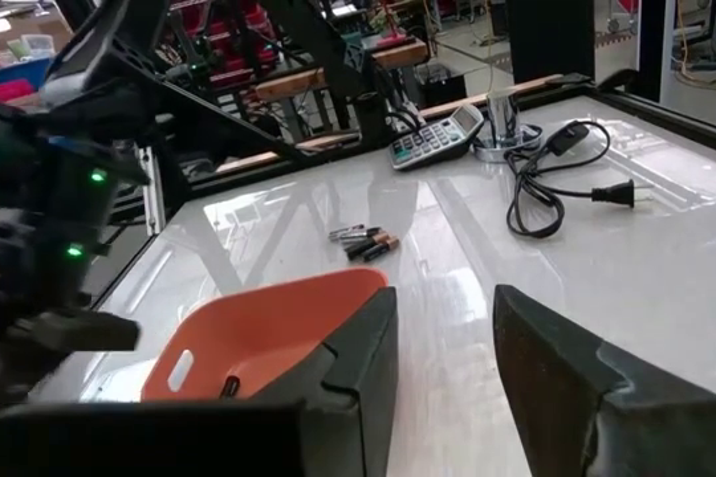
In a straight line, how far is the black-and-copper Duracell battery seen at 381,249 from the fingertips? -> 0.327 m
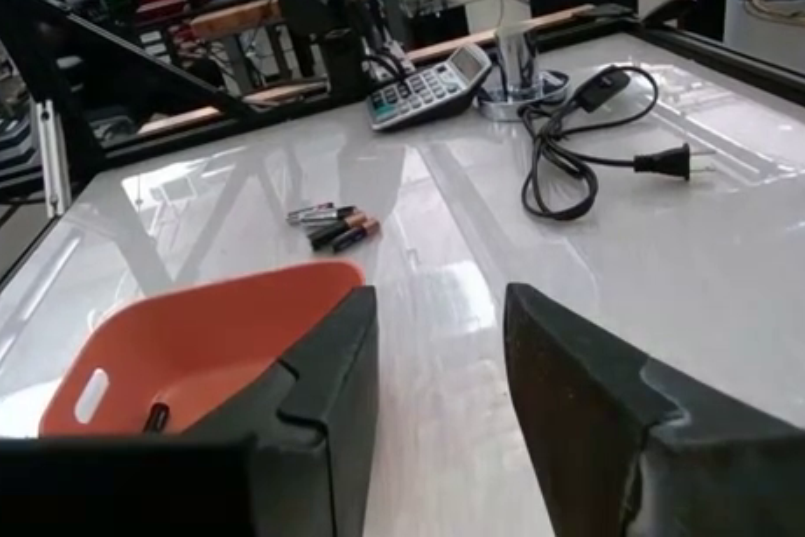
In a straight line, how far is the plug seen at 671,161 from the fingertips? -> 0.346 m
